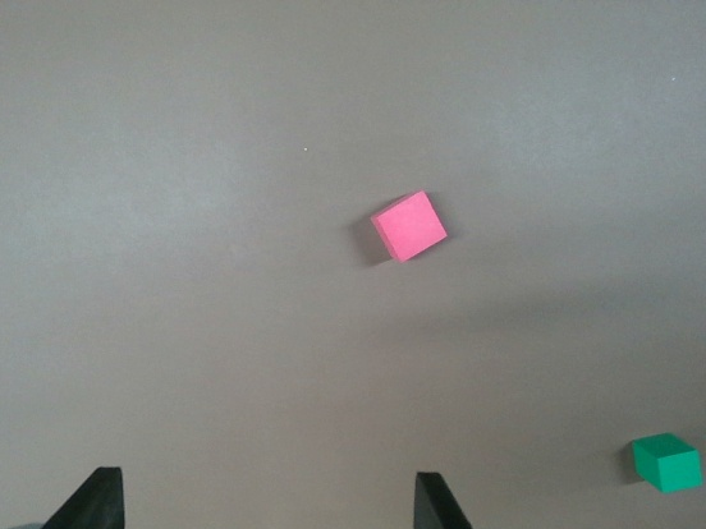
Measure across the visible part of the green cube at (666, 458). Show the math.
True size ≈ 7.0 cm
Opposite edges: (662, 435), (673, 491)
Size in the image = √((673 - 662)² + (491 - 435)²) = 57 px
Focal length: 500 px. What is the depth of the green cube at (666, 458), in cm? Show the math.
Depth = focal length · true size / size in the image = 500 · 7.0 / 57 = 61.4 cm
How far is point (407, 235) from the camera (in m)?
0.557
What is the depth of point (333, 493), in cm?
68.4
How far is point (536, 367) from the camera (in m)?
0.643
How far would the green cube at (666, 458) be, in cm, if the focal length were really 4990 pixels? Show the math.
Depth = focal length · true size / size in the image = 4990 · 7.0 / 57 = 612.8 cm
